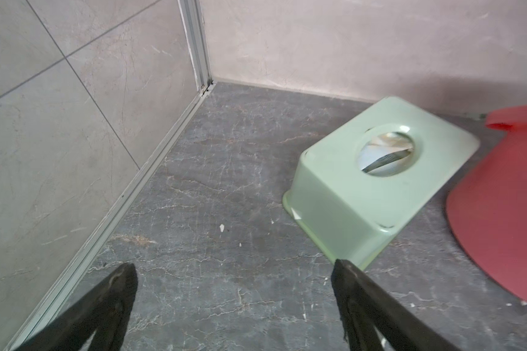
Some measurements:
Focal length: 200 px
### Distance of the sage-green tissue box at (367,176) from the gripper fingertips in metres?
0.172 m.

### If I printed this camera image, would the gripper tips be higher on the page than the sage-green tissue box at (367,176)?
No.

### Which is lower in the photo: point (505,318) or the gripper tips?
Point (505,318).

